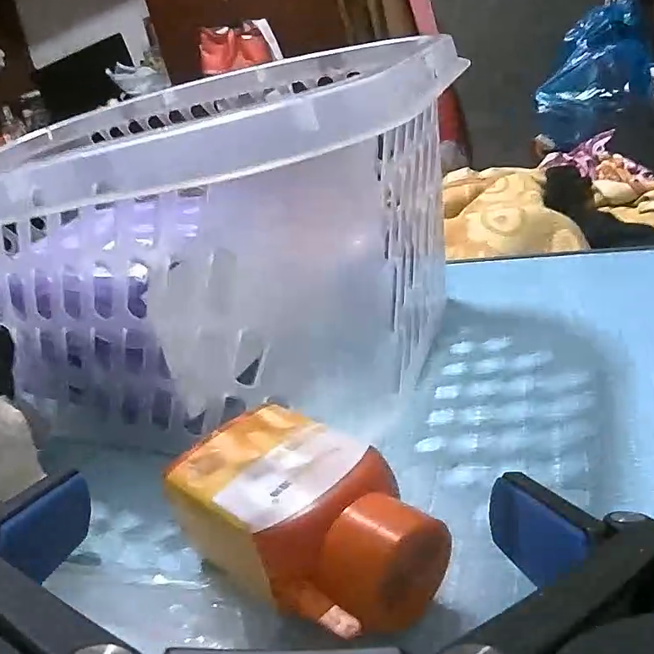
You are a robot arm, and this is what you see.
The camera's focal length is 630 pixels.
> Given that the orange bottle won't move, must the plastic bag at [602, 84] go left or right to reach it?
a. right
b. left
b
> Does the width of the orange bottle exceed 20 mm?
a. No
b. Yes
b
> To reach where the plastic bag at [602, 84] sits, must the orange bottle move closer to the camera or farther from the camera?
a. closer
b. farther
b
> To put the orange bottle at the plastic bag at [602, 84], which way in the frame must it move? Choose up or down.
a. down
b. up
b
